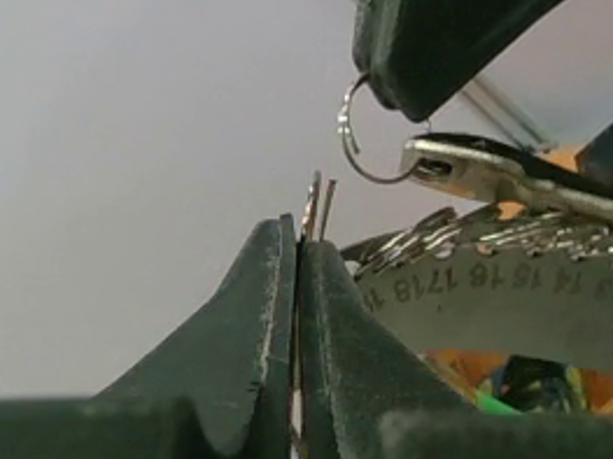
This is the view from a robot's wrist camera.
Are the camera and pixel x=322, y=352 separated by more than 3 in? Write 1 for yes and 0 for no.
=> 1
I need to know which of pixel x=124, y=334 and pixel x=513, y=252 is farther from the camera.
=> Pixel x=124, y=334 is further.
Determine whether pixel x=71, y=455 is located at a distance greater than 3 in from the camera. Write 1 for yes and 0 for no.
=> 0
